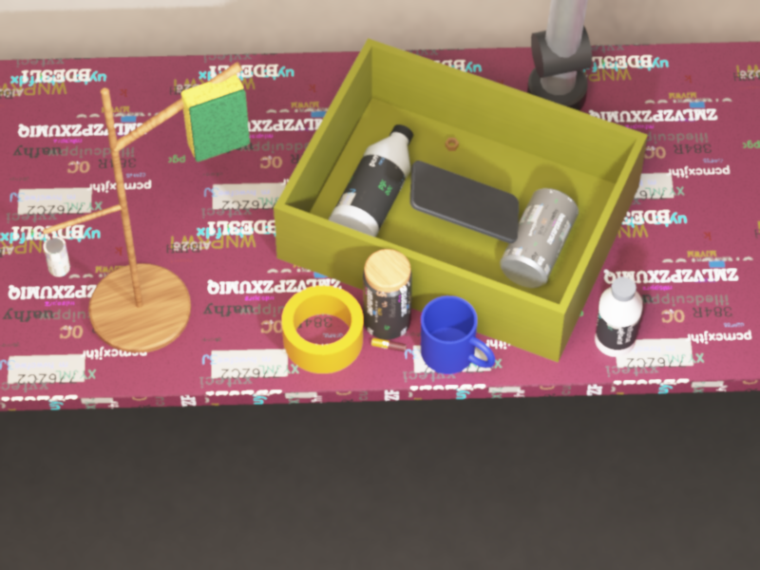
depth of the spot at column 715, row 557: 12.8 ft
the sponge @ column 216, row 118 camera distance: 9.3 ft
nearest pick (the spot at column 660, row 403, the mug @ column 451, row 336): the mug @ column 451, row 336
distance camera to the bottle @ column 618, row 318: 10.0 ft
